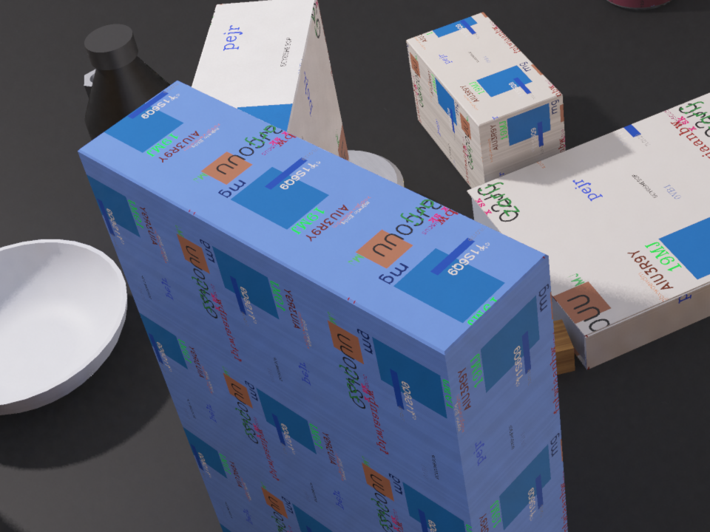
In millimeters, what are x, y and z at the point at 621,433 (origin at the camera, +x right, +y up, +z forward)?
(151, -95, 742)

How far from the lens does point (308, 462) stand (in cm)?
57.2

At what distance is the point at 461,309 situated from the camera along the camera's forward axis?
441mm

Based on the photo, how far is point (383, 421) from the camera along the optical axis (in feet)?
1.617

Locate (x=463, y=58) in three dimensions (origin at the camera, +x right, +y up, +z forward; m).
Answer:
(0.075, 0.143, 0.901)

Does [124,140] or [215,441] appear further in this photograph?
[215,441]

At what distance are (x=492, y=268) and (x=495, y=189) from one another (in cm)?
41.7

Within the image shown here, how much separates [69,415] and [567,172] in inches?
14.09

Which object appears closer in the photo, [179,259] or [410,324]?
[410,324]

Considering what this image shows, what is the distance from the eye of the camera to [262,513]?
25.93 inches

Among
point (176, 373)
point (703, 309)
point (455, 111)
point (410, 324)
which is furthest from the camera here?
point (455, 111)

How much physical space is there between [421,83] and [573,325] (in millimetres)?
241

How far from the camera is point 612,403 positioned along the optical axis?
0.758 m

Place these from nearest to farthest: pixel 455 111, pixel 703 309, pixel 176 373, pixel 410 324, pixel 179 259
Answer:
1. pixel 410 324
2. pixel 179 259
3. pixel 176 373
4. pixel 703 309
5. pixel 455 111

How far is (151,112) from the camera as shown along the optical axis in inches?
21.70

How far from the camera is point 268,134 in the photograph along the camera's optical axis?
0.528 m

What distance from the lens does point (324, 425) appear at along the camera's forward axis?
535 mm

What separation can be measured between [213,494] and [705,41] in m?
0.539

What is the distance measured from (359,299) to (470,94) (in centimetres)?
44.3

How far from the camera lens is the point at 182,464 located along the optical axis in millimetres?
774

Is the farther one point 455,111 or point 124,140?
point 455,111

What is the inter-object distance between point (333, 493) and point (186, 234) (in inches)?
5.46

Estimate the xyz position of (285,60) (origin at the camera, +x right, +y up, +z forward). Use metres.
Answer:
(-0.036, 0.108, 0.683)
